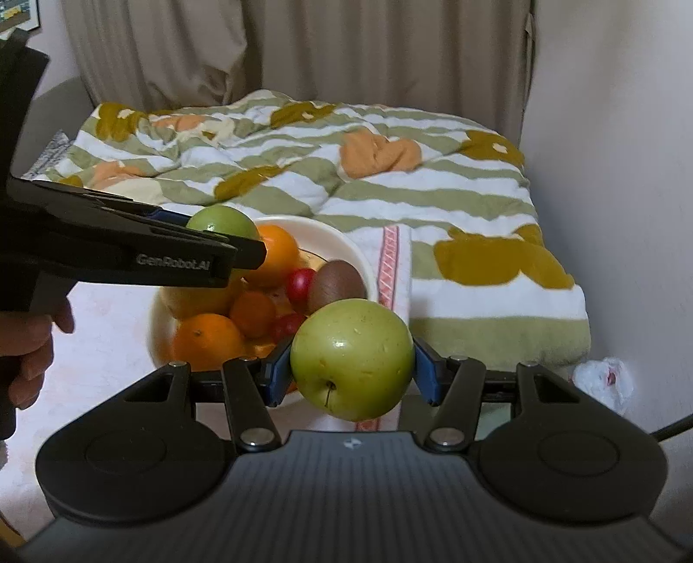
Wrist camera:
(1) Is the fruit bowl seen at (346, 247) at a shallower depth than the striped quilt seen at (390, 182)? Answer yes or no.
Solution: Yes
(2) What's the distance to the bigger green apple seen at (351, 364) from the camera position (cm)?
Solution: About 10.9 centimeters from the camera.
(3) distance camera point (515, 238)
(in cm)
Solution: It's roughly 47.4 centimeters from the lens.
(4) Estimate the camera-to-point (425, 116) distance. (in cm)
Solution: 105.8 centimeters, roughly.
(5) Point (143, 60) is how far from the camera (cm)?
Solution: Its depth is about 102.3 centimeters.
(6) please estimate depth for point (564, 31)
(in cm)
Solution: That's 59.8 centimeters.
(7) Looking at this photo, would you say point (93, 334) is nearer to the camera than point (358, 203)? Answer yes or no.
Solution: Yes
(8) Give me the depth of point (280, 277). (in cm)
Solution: It's roughly 27.6 centimeters from the lens.
